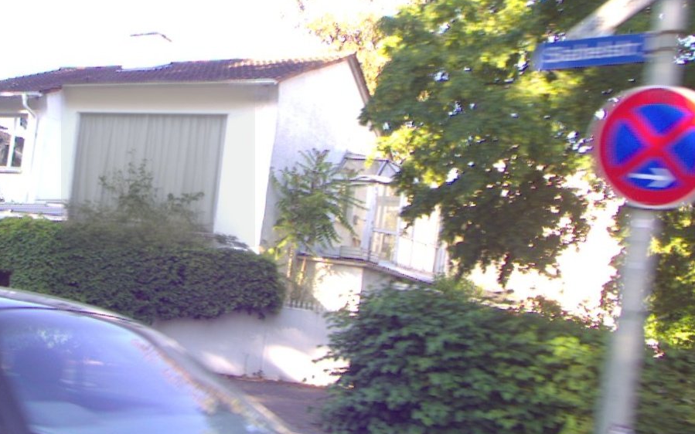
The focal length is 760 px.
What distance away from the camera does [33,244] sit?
1253cm

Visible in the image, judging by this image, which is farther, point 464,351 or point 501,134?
point 464,351

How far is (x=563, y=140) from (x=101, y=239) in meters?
7.66

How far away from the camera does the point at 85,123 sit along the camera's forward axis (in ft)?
64.9

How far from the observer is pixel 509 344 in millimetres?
9142

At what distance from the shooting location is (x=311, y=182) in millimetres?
18596

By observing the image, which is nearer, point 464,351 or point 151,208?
point 464,351

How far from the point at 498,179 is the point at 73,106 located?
12893mm

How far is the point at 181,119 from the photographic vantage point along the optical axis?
61.1 ft

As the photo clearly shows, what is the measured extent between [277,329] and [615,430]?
8.18 m

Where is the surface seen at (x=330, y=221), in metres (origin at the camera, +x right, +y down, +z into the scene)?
(-0.45, 0.10, 18.05)

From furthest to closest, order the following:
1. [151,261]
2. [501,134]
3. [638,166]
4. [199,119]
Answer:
[199,119] > [151,261] > [501,134] > [638,166]

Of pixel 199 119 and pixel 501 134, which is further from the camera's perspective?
pixel 199 119

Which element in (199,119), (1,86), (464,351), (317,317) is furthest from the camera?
(1,86)

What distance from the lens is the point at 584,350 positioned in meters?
8.88

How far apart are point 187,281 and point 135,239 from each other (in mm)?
1252

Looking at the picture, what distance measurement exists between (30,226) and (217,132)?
22.6ft

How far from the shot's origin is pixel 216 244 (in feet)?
49.2

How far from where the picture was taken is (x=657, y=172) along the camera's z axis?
414cm

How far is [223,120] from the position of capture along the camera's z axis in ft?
59.6

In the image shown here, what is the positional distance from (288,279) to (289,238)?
110 cm

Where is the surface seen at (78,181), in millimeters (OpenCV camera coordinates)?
(-7156, -960, 19592)

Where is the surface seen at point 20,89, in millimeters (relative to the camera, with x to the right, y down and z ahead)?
(-8787, -3384, 19688)
